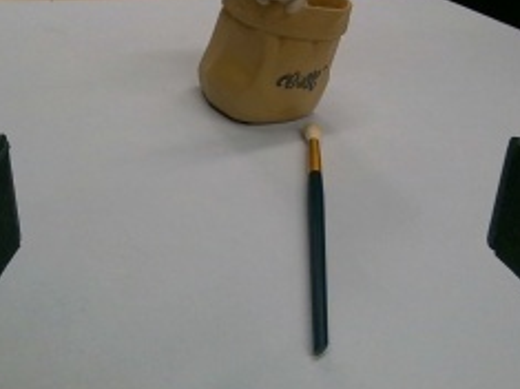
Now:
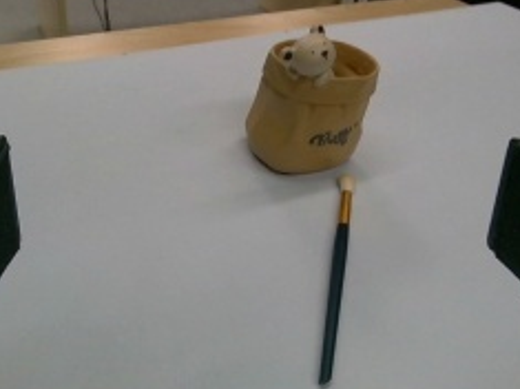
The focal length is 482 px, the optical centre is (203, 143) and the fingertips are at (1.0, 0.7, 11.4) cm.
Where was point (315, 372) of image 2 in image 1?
[307, 340]
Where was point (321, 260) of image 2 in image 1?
[296, 213]
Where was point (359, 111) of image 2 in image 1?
[330, 52]
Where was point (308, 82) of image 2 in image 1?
[280, 9]
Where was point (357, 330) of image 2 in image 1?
[348, 290]
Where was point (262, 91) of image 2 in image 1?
[221, 26]
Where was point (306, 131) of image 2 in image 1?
[273, 70]
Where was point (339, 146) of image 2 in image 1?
[307, 92]
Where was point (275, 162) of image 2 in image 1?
[235, 109]
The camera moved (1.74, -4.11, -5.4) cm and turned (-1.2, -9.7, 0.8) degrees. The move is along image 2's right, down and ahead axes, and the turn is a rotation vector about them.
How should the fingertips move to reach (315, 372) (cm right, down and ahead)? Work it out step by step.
In image 1: (307, 340)
Lens distortion: small
Without the rotation = (307, 340) rotated by (1.2, 9.7, -0.8) degrees = (398, 336)
Disparity in x = 398 − 315 = 83 px
Pixels from centre = 398 − 203 = 195 px
Depth = (focal length × move right − pixels from centre × move ahead) / disparity = (482 × 1.74 − 195 × (-5.4)) / 83 = (838.68 − (-1053)) / 83 = 1891.68 / 83 = 22.8 cm
Right of the camera = (x − centre x) × depth / focal length = (315 − 203) × 22.8 / 482 = 5.3 cm
Down from the camera = (y − centre y) × depth / focal length = (372 − 143) × 22.8 / 482 = 10.8 cm
From the fingertips = (right, down, depth) − fingertips = (5.3, 10.8, 22.8) − (1.0, 0.7, 11.4) = (4.3, 10.1, 11.4) cm
Is that point where the fingertips would close? no
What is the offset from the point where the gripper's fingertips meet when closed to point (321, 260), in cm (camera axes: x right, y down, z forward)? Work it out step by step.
In image 1: (296, 213)
Lens distortion: small
Without the rotation = (296, 213) rotated by (1.2, 9.7, -0.8) degrees = (385, 204)
Disparity in x = 385 − 321 = 64 px
Pixels from centre = 385 − 203 = 182 px
Depth = (focal length × move right − pixels from centre × move ahead) / disparity = (482 × 1.74 − 182 × (-5.4)) / 64 = (838.68 − (-982.8)) / 64 = 1821.48 / 64 = 28.5 cm
Right of the camera = (x − centre x) × depth / focal length = (321 − 203) × 28.5 / 482 = 7.0 cm
Down from the camera = (y − centre y) × depth / focal length = (260 − 143) × 28.5 / 482 = 6.9 cm
From the fingertips = (right, down, depth) − fingertips = (7.0, 6.9, 28.5) − (1.0, 0.7, 11.4) = (6.0, 6.2, 17.1) cm
Is that point where the fingertips would close? no
